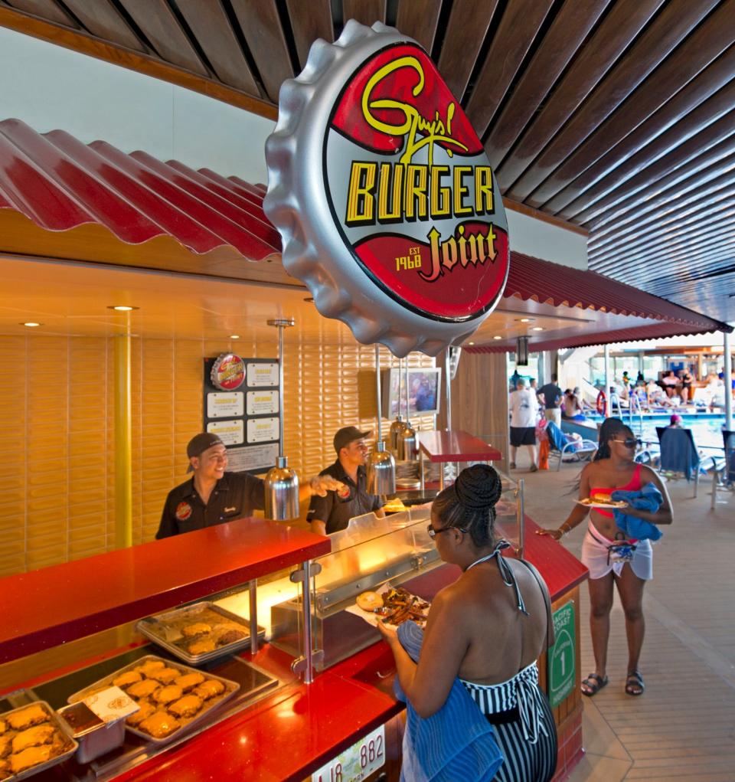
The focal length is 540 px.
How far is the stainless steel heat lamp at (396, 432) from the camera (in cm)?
377.9
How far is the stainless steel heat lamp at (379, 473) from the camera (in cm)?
304.5
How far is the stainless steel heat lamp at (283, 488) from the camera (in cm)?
235.5
